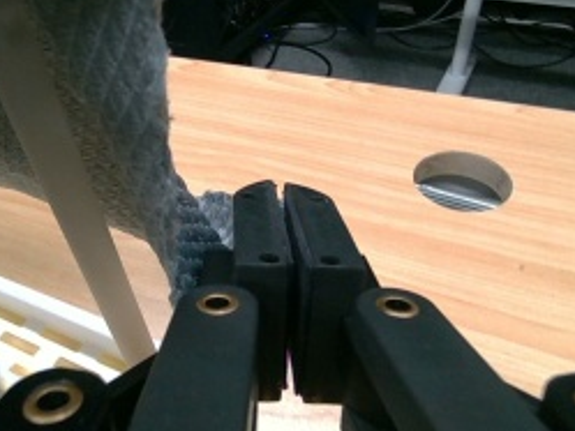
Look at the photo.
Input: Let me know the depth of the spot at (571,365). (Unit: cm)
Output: About 20.3 centimetres from the camera.
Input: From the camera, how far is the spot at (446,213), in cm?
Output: Depth: 26.3 centimetres.
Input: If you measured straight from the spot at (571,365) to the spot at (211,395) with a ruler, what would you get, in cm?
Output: Straight line: 19.2 centimetres.
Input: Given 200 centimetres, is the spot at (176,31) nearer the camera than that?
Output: yes
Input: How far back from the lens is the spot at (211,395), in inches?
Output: Roughly 2.1 inches.
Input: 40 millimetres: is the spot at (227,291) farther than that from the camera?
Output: yes
